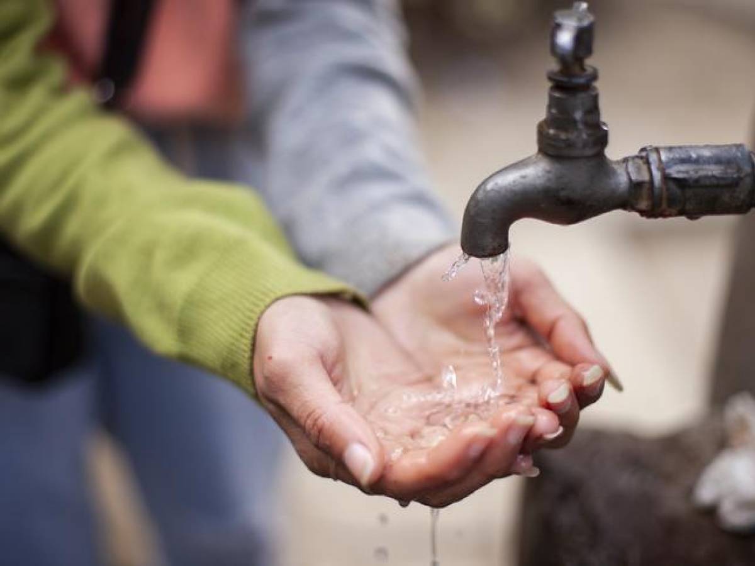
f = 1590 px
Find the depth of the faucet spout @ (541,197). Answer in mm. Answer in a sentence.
Along the camera's viewing axis, the faucet spout @ (541,197) is 722 mm out.
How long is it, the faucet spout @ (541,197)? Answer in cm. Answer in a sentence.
In real life, the faucet spout @ (541,197) is about 7.8 cm long.
